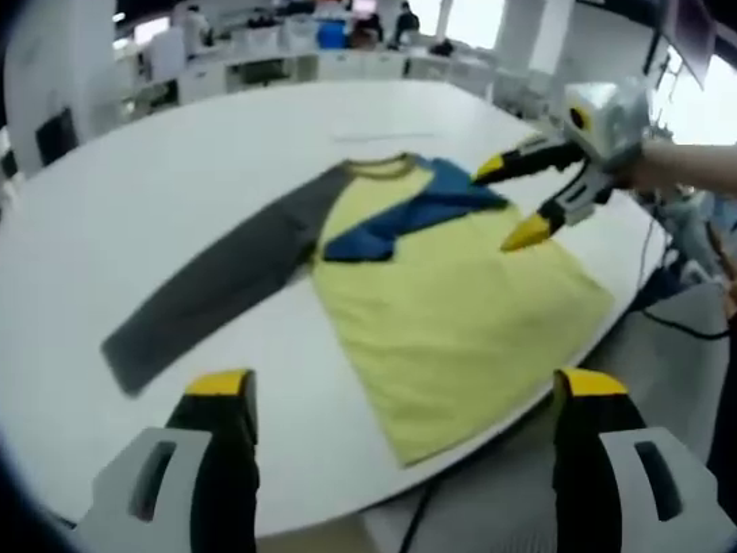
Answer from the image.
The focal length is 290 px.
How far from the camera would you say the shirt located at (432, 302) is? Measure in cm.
Around 30.4 centimetres.

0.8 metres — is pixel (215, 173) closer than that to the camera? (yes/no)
yes

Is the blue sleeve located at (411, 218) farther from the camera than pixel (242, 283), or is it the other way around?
The farther one is the blue sleeve located at (411, 218).

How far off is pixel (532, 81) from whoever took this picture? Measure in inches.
101.6 inches, roughly.

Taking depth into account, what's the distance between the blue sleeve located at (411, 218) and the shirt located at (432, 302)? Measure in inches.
~5.5 inches

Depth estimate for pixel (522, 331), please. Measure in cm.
Maybe 28.3 centimetres.

